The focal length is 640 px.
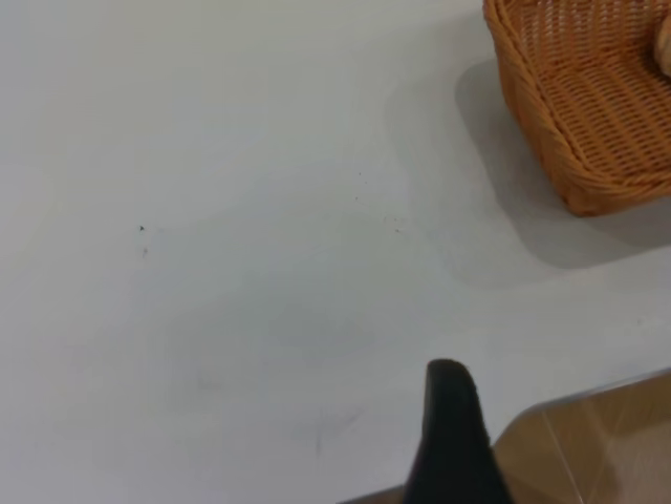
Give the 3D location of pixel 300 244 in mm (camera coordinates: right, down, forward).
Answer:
(-32, -12, 485)

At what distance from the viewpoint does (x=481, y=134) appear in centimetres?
52.7

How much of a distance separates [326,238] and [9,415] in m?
0.25

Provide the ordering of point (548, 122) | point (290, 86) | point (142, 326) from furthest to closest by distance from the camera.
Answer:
point (290, 86) > point (142, 326) > point (548, 122)

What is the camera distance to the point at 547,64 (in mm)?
534

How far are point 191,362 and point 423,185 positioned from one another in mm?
221

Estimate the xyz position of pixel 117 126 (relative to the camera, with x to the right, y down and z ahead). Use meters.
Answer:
(-0.188, -0.111, 0.539)

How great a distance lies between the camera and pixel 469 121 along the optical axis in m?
0.53

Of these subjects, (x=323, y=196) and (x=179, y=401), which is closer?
(x=179, y=401)

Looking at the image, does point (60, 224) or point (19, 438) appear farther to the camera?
point (60, 224)

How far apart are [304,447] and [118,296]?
175 mm

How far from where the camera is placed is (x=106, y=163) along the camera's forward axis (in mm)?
523

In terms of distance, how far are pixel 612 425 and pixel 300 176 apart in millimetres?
856

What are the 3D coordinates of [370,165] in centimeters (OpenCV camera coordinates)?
(2.2, -7.6, 51.6)

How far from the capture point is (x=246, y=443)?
42.0 centimetres

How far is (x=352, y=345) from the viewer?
447mm

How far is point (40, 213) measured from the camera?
0.50 m

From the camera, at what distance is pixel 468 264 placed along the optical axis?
474mm

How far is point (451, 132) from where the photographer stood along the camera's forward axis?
529 millimetres

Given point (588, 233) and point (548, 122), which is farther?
point (588, 233)

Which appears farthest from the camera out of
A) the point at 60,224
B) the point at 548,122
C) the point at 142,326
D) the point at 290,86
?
the point at 290,86

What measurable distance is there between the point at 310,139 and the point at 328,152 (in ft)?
0.07

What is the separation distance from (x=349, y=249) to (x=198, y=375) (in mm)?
142
